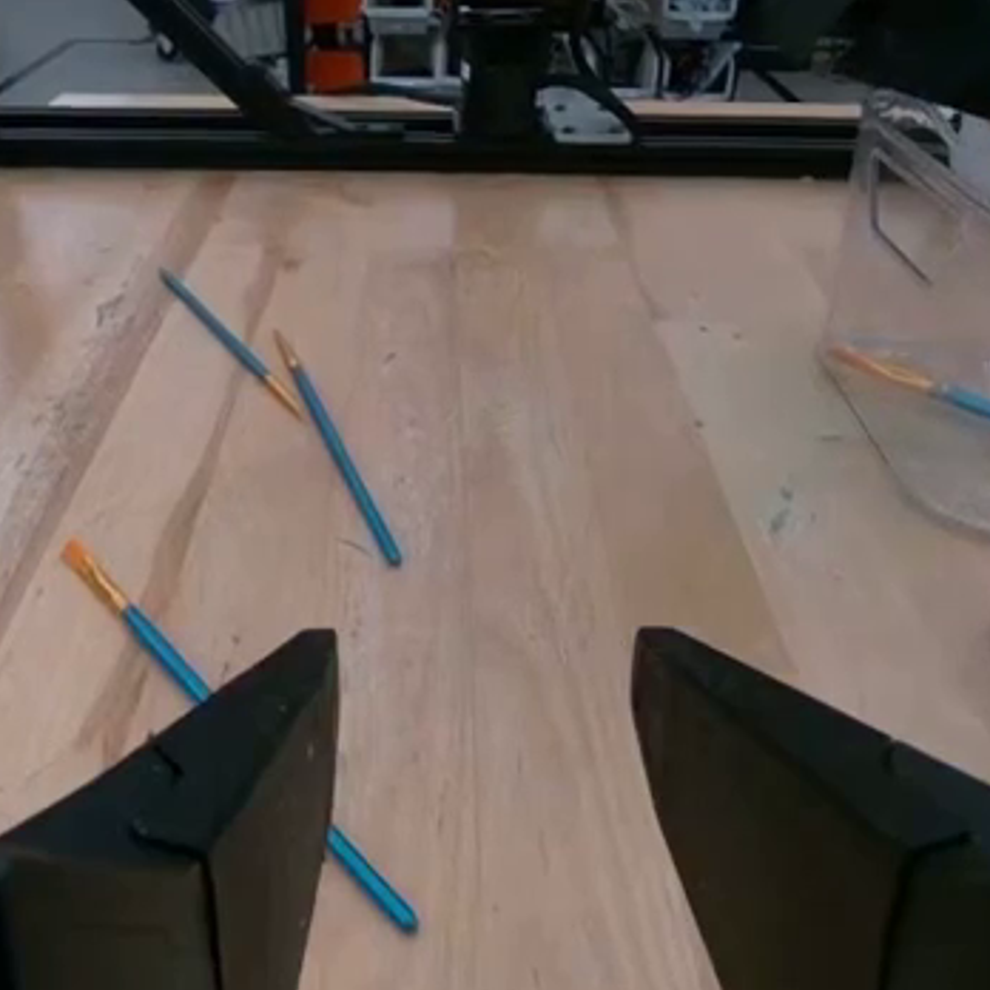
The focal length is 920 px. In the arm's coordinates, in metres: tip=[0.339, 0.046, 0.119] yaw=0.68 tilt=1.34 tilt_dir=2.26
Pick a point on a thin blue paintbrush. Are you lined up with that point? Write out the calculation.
Thin blue paintbrush: pixel (78, 556)
Going straight down, the gripper lands: below the image
Gap right in the image ≈ -0.120 m
Gap up in the image ≈ 0.161 m
Image right, in the arm's axes = (cos(yaw), sin(yaw)) = (cos(0.68), sin(0.68)) = (0.778, 0.629)
Image up, in the arm's axes = (-sin(yaw), cos(yaw)) = (-0.629, 0.778)
Move = gap right × image right + gap up × image up = -0.120 × (0.778, 0.629) + 0.161 × (-0.629, 0.778) = (-0.195, 0.050) m
Target = tip + move = (0.339, 0.046) + (-0.195, 0.050) = (0.144, 0.096) m
Distance to move = √((-0.195)² + 0.050²) = 0.201 m
Lined up (within 0.02 m)? 0.201 ≥ 0.02, so no
